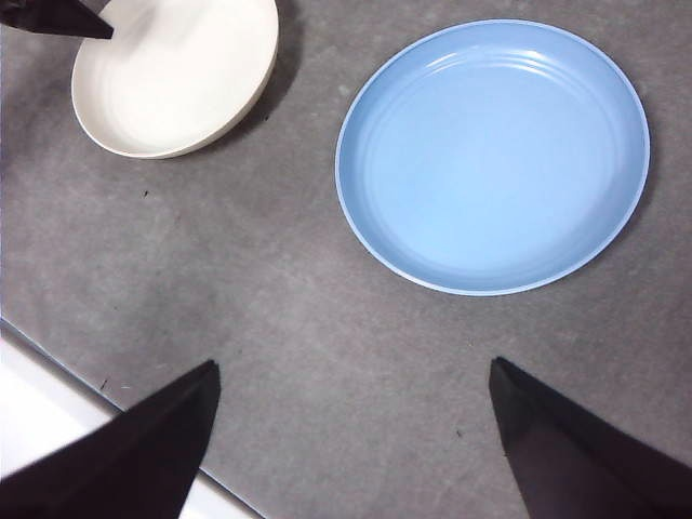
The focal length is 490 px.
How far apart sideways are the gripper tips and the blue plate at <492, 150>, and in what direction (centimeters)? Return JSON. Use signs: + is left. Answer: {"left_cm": -9.6}
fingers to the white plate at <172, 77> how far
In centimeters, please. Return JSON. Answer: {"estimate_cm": 40.6}
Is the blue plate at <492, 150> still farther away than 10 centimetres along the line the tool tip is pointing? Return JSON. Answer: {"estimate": true}
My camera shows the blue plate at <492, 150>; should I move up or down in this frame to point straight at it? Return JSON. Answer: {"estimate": "up"}
